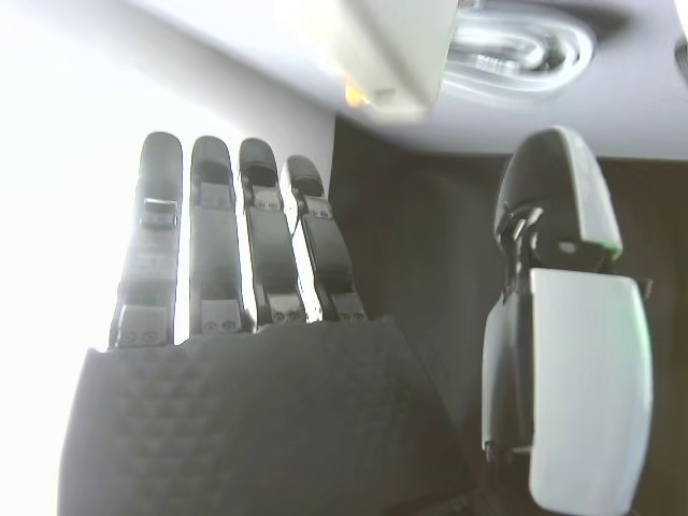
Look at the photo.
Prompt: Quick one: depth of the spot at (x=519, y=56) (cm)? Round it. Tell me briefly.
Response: 24 cm from the camera.

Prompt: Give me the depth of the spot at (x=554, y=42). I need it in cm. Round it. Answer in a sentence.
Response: I'd say 22 cm.

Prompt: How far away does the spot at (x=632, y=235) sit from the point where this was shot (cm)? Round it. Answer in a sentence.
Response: The spot at (x=632, y=235) sits about 50 cm away.

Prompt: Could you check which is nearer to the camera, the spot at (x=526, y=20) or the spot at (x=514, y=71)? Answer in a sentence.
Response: That would be the spot at (x=526, y=20).

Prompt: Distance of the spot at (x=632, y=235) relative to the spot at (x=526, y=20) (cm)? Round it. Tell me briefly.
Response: About 45 cm apart.

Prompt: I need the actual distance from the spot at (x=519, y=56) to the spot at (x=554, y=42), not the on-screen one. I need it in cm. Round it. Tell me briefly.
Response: 2 cm or so.

